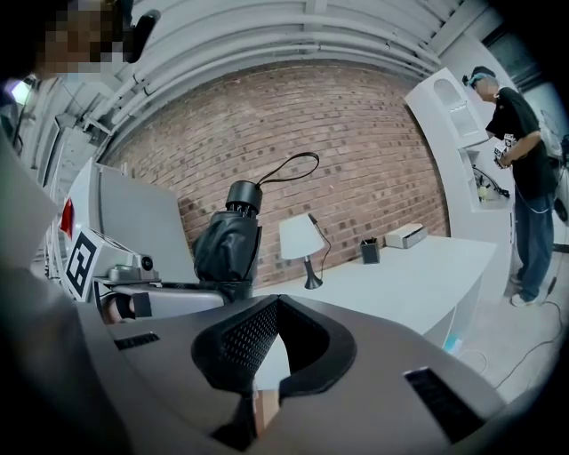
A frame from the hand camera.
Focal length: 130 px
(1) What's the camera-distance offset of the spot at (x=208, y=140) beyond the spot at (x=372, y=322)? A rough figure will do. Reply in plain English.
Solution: Around 0.70 meters deeper.
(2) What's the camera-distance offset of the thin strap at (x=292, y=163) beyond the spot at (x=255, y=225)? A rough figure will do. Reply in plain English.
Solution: Around 0.64 meters deeper.
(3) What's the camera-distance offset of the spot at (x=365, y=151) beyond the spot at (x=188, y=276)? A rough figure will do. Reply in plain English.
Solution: Around 0.14 meters deeper.
